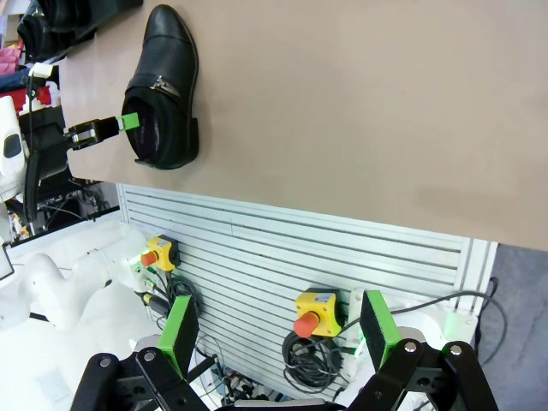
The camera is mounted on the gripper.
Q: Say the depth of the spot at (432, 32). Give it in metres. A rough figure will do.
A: ~0.25 metres
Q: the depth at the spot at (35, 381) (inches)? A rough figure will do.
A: ~27 inches
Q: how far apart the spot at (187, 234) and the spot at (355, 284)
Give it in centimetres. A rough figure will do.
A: ~46 centimetres
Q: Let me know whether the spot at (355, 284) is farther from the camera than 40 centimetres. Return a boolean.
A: true
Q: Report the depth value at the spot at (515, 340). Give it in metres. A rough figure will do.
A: ~0.99 metres
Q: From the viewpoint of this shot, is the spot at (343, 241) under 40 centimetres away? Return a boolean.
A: false
